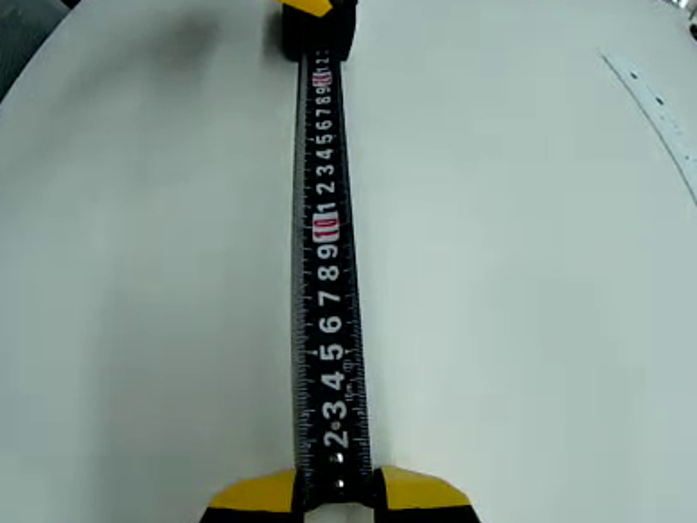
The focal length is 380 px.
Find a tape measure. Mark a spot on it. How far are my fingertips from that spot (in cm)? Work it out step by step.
Where the fingertips would meet: pixel (353, 465), depth ≈ 12.5 cm
Tape measure: pixel (333, 448), depth ≈ 11.2 cm
Ahead = object depth − fingertip depth = 11.2 − 12.5 = -1.3 cm
Right of the fingertips ≈ -0.7 cm
Down from the fingertips ≈ -1.3 cm
Distance = √(ahead² + right² + down²) = √((-1.3)² + (-0.7)² + (-1.3)²) = 2.0 cm
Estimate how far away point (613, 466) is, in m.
0.124
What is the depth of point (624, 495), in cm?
11.8
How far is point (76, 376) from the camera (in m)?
0.136
